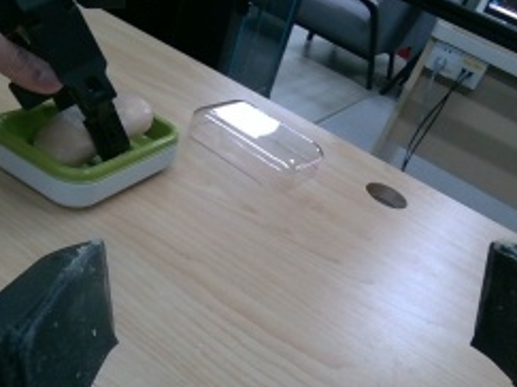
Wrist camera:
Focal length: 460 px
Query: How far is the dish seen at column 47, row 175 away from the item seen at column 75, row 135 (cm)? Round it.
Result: 4 centimeters
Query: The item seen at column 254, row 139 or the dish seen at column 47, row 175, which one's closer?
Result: the dish
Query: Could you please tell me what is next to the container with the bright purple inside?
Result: The inside of that container is green rather than purple, and a clear plastic box-like object is next to it.
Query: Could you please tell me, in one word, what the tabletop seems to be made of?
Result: Wood
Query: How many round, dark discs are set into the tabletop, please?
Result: There is one round, dark disc in the tabletop.
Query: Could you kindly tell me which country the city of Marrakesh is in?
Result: Marrakesh is in Morocco.
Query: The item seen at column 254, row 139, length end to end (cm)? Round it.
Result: 13 centimeters
